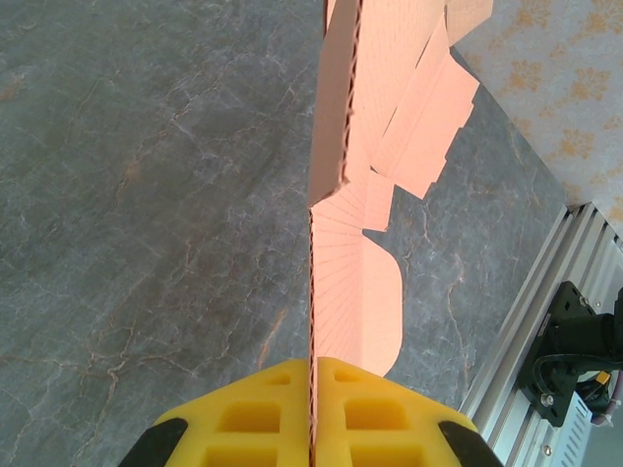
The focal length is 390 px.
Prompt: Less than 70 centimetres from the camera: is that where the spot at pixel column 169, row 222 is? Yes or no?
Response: Yes.

